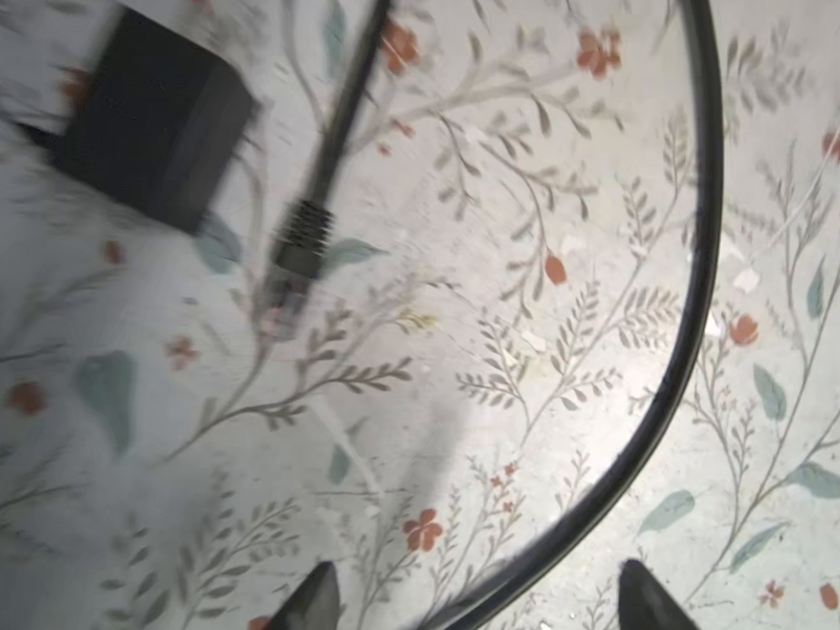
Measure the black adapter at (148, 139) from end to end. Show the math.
Real size ~ 4.7 cm
Endpoints: (117, 200), (197, 45)
Size in the image = sqrt((197 - 117)**2 + (200 - 45)**2) = 174 px
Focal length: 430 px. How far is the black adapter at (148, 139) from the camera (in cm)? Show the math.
Distance = focal length * real size / size in the image = 430 * 4.7 / 174 = 11.6 cm
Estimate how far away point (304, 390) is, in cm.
15.3
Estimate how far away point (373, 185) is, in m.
0.155
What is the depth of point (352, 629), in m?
0.155
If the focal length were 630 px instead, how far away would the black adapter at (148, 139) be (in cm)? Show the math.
Distance = focal length * real size / size in the image = 630 * 4.7 / 174 = 17.0 cm
